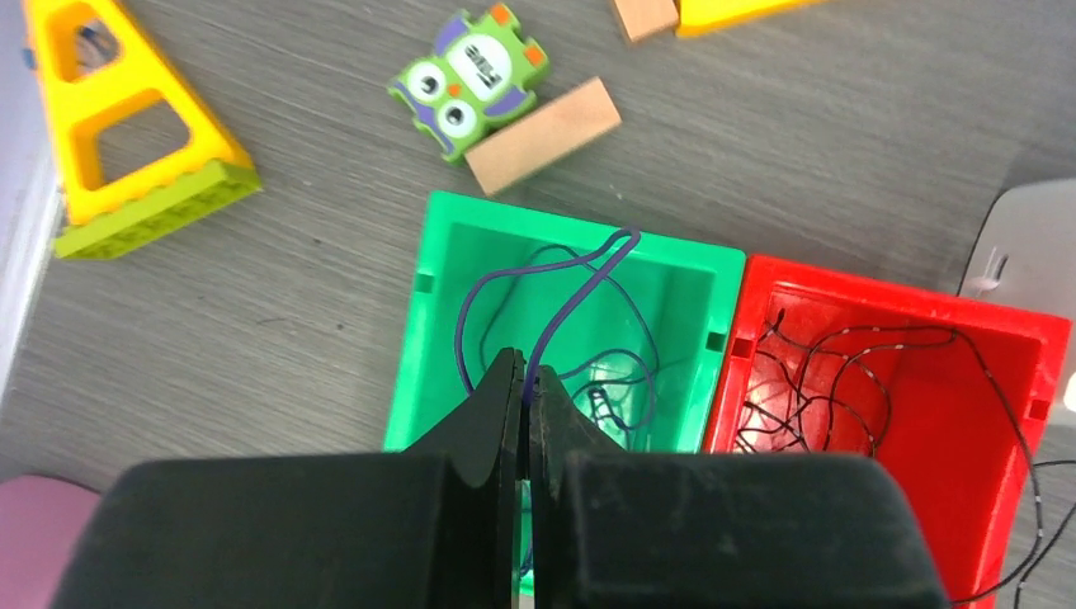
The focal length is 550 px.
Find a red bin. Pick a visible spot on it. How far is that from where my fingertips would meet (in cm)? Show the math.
Where the fingertips would meet: at (526, 373), depth ~ 14.9 cm
Red bin: at (928, 402), depth ~ 24.3 cm
Ahead = object depth - fingertip depth = 24.3 - 14.9 = 9.4 cm
Right of the fingertips ~ 17.8 cm
Down from the fingertips ~ 2.5 cm
Distance = sqrt(ahead**2 + right**2 + down**2) = sqrt(9.4**2 + 17.8**2 + 2.5**2) = 20.3 cm
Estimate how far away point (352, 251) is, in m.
0.288
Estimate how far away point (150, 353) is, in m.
0.299
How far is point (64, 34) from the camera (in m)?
0.275
